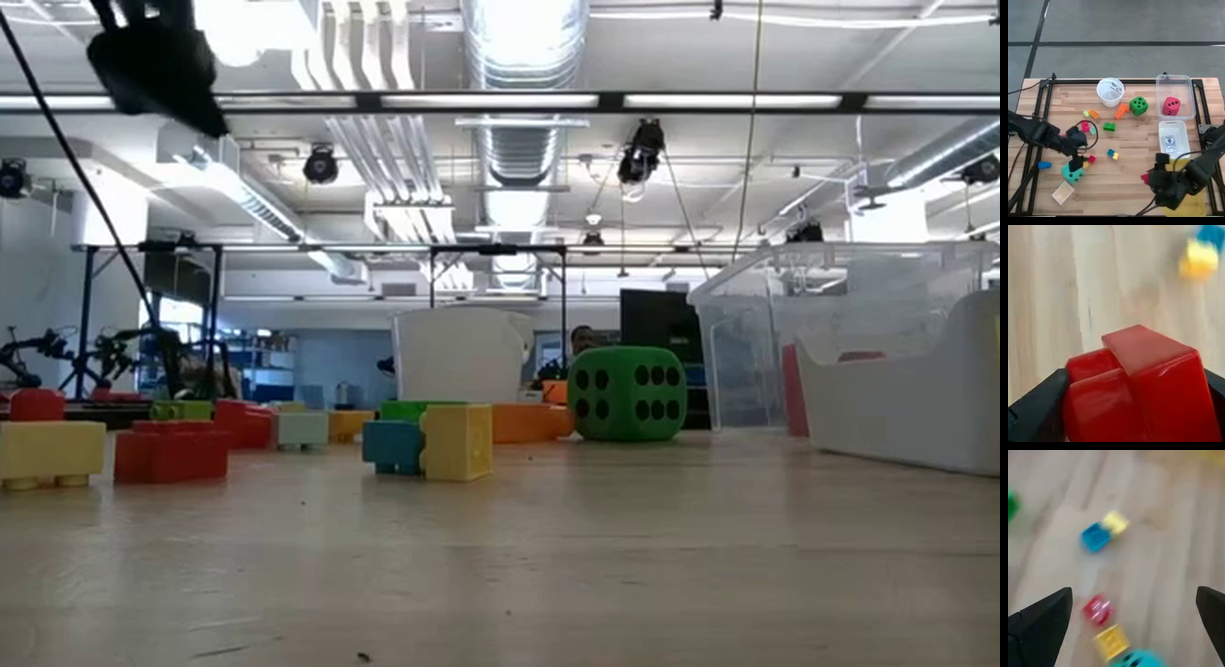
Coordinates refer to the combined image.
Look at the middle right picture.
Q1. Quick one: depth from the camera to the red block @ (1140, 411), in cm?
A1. 7.9 centimetres

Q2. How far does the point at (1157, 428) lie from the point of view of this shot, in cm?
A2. 7.6 centimetres

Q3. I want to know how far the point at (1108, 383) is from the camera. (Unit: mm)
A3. 82 millimetres

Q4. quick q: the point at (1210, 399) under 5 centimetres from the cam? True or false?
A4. false

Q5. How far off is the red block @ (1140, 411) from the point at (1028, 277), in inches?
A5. 10.6 inches

